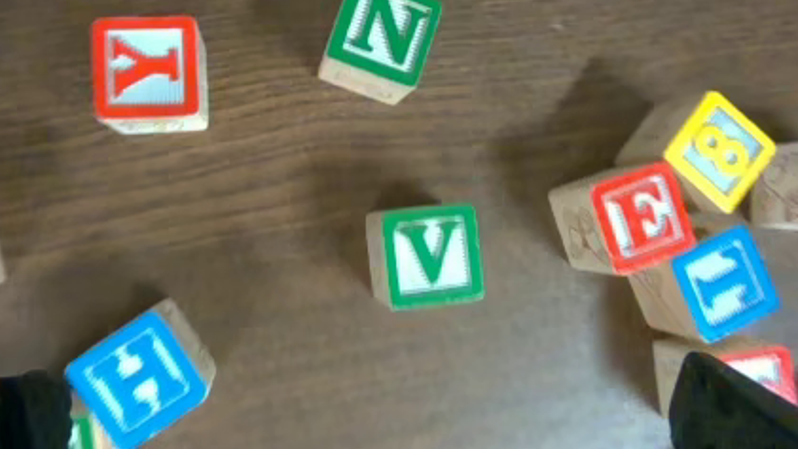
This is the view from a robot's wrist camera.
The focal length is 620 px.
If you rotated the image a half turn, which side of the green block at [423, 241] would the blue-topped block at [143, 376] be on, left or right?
Right

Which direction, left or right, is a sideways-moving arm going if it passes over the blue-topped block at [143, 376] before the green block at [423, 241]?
Right

